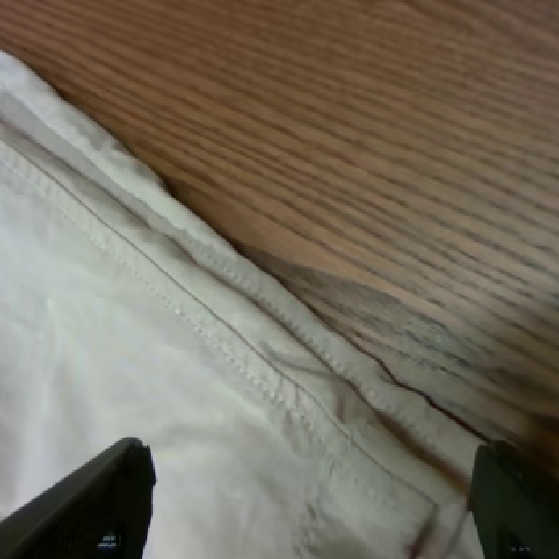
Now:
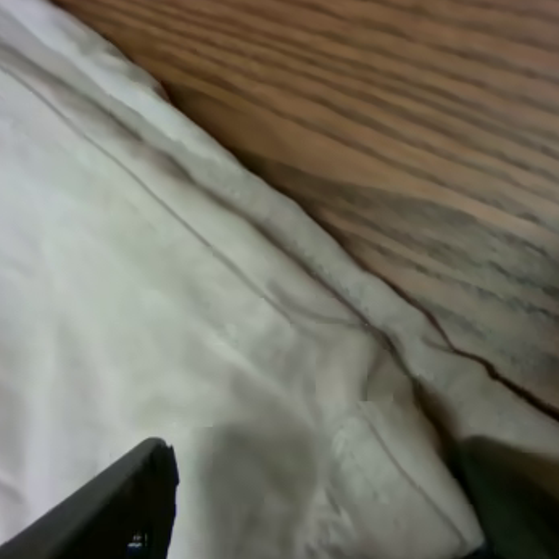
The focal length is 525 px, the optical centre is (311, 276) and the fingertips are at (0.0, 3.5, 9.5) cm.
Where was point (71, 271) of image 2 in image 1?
[73, 325]
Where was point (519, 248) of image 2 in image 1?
[428, 324]
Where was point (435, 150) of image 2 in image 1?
[370, 248]
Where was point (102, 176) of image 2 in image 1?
[116, 254]
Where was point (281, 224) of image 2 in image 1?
[266, 297]
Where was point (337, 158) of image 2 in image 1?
[298, 248]
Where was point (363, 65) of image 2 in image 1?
[319, 179]
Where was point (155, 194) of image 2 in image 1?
[166, 272]
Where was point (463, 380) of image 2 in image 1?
[409, 408]
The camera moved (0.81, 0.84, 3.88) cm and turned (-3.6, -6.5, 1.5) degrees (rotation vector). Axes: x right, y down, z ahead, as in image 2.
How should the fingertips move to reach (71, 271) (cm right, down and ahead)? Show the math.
In image 1: (73, 325)
Lens distortion: small
With the camera's turn undone = (73, 325) rotated by (3.6, 6.5, -1.5) degrees = (143, 296)
Disparity in x = 143 − 71 = 72 px
Pixels from centre = 143 − 311 = -168 px
Depth = (focal length × move right − pixels from centre × move ahead) ÷ disparity = (525 × 0.81 − (-168) × 3.88) ÷ 72 = (425.25 − (-651.84)) ÷ 72 = 1077.09 ÷ 72 = 15.0 cm
Right of the camera = (x − centre x) × depth ÷ focal length = (71 − 311) × 15.0 ÷ 525 = -6.9 cm
Down from the camera = (y − centre y) × depth ÷ focal length = (271 − 276) × 15.0 ÷ 525 = -0.1 cm
Offset = (right, down, depth) − fingertips = (-6.9, -0.1, 15.0) − (0.0, 3.5, 9.5) = (-6.9, -3.6, 5.5) cm
If I closed now, would that point be between the fingertips? no
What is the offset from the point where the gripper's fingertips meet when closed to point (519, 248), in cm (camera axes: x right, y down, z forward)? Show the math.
In image 1: (428, 324)
Lens distortion: small
With the camera's turn undone = (428, 324) rotated by (3.6, 6.5, -1.5) degrees = (493, 288)
Disparity in y = 288 − 248 = 40 px
Pixels from centre = 288 − 276 = 12 px
Depth = (focal length × move down − pixels from centre × move ahead) ÷ disparity = (525 × 0.84 − 12 × 3.88) ÷ 40 = (441 − 46.56) ÷ 40 = 394.44 ÷ 40 = 9.9 cm
Right of the camera = (x − centre x) × depth ÷ focal length = (519 − 311) × 9.9 ÷ 525 = 3.9 cm
Down from the camera = (y − centre y) × depth ÷ focal length = (248 − 276) × 9.9 ÷ 525 = -0.5 cm
Offset = (right, down, depth) − fingertips = (3.9, -0.5, 9.9) − (0.0, 3.5, 9.5) = (3.9, -4.0, 0.4) cm
If I closed now, would that point be between the fingertips? no
